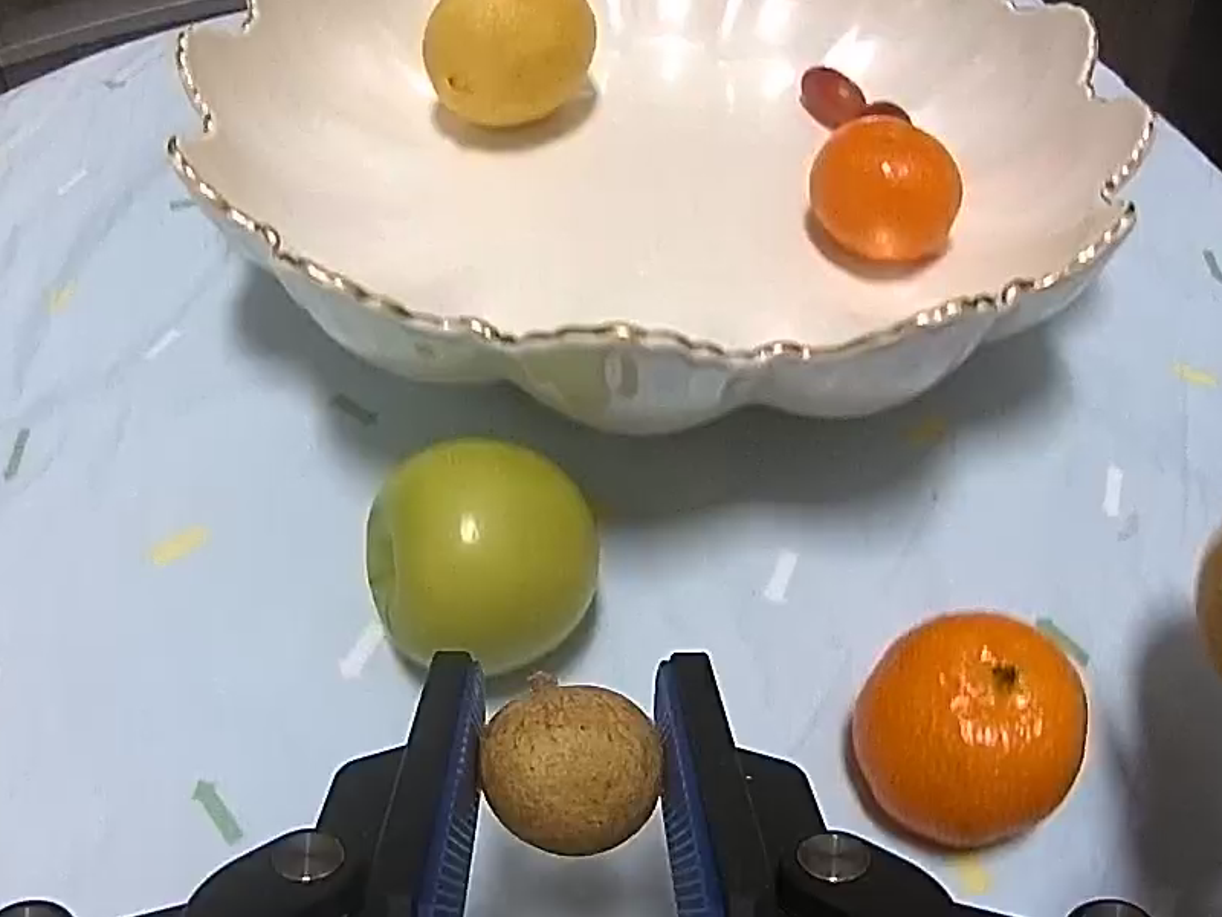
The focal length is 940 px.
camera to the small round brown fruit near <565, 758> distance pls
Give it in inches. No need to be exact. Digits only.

4

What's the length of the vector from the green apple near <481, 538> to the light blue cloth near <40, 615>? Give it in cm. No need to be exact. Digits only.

12

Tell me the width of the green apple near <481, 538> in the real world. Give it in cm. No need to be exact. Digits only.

4

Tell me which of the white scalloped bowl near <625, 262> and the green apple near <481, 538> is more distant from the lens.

white scalloped bowl

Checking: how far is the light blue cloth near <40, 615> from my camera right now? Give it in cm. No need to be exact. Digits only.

20

